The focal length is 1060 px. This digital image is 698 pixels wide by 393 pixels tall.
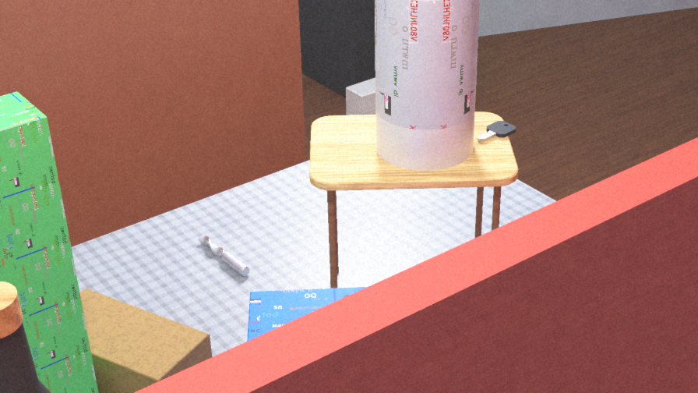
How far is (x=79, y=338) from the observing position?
84.1 cm

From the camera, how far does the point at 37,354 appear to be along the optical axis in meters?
0.821

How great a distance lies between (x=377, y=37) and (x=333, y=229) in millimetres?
176

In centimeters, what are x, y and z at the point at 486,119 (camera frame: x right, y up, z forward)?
(13.0, 7.3, 100.6)

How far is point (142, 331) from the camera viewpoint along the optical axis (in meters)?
0.916

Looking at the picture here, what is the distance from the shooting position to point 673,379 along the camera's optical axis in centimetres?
45.4

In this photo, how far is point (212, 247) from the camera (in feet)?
3.706

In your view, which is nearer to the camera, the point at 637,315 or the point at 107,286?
the point at 637,315

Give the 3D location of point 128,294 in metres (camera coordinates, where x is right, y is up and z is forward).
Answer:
(-0.223, -0.099, 1.074)

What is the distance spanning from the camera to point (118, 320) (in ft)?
3.051

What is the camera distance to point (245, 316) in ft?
3.406

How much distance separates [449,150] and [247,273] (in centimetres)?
28.7

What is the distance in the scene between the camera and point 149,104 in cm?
147.1

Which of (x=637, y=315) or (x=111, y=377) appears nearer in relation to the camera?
(x=637, y=315)

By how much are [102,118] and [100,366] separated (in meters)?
0.610

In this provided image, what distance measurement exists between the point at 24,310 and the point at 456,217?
53.6 centimetres

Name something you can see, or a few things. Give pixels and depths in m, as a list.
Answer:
- key (497, 130): 0.978 m

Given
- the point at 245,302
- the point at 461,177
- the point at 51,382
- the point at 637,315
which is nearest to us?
the point at 637,315
